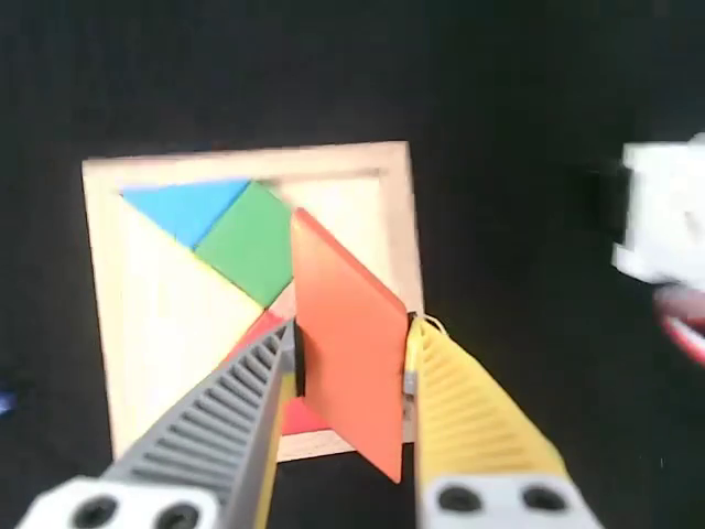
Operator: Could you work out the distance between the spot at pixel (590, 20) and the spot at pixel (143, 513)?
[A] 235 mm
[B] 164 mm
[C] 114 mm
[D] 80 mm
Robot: A
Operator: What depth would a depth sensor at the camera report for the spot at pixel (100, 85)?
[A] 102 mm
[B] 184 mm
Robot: B
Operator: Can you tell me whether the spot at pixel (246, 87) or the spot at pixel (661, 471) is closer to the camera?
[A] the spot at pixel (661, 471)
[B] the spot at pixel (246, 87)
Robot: B
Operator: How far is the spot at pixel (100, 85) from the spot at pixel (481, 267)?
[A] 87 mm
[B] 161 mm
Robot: B
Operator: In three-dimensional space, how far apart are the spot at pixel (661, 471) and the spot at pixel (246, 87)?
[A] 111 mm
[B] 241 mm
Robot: B
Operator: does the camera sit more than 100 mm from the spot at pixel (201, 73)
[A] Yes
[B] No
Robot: A
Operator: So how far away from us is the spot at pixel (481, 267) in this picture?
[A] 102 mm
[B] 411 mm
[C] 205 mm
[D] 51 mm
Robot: C
